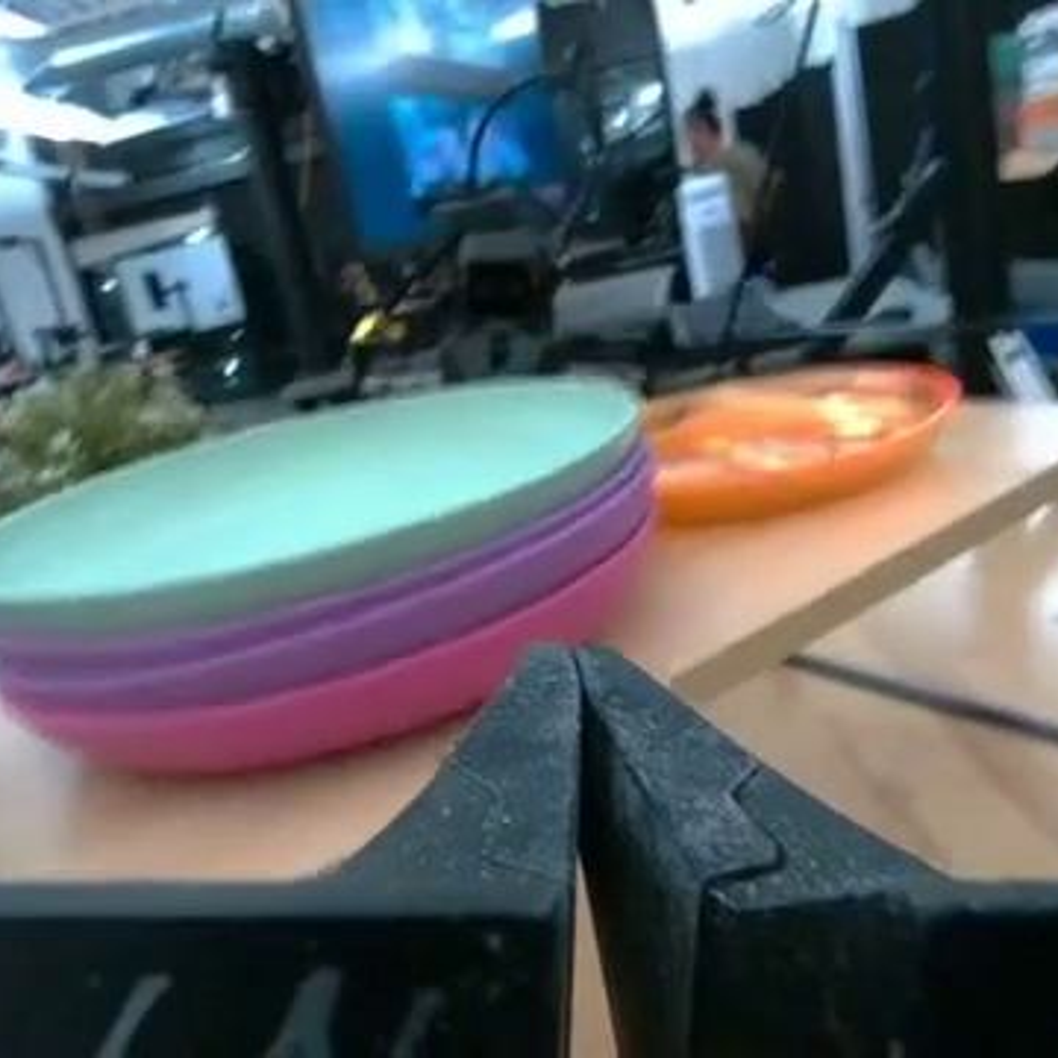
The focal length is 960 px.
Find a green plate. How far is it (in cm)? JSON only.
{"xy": [301, 509], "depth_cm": 33.0}
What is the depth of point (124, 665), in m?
0.19
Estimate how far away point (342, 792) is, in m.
0.20
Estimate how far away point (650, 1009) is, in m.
0.07
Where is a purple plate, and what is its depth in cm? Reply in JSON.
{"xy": [348, 642], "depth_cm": 18.9}
